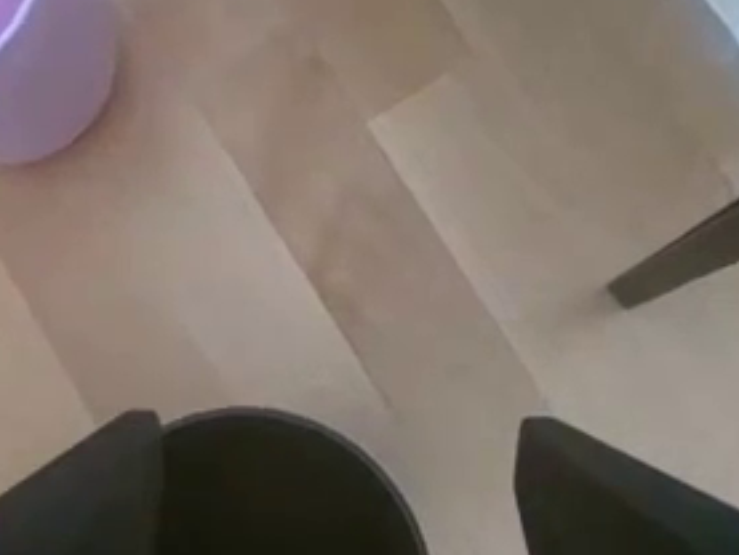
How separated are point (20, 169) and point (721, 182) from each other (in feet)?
0.822

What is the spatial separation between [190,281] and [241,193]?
37 millimetres

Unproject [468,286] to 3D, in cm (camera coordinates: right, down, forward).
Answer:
(3.3, 0.4, 30.8)

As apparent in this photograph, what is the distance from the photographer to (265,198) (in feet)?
1.026

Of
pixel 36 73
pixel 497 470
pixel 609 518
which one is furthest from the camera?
pixel 497 470

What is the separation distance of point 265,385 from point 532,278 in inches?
3.92

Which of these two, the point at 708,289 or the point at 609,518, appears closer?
the point at 609,518

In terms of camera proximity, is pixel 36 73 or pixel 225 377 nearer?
pixel 36 73

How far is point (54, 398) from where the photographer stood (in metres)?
0.300

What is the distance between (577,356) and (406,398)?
0.195 feet

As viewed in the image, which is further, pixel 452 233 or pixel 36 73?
pixel 452 233

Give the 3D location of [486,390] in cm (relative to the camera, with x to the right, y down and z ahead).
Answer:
(3.9, 3.9, 30.2)

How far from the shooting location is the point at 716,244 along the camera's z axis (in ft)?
0.737

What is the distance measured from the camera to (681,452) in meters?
0.299

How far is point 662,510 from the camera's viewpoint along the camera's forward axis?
0.270ft

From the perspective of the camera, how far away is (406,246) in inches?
12.21

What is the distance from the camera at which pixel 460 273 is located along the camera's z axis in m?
0.309

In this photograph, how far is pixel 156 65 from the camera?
1.053ft

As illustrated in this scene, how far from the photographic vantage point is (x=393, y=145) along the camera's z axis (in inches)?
12.44

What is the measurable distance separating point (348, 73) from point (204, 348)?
0.368ft

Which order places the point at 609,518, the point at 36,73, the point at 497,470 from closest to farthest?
the point at 609,518, the point at 36,73, the point at 497,470

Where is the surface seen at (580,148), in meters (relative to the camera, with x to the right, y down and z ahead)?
(0.072, -0.045, 0.316)
